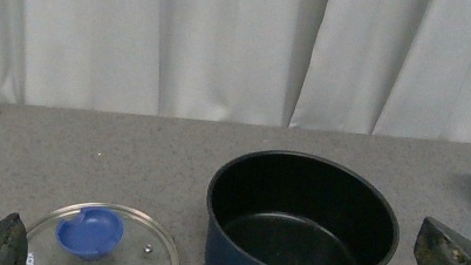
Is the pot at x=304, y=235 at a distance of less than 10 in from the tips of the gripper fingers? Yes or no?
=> No.
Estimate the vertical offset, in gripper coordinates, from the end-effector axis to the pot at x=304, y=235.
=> Down 10.5 in.
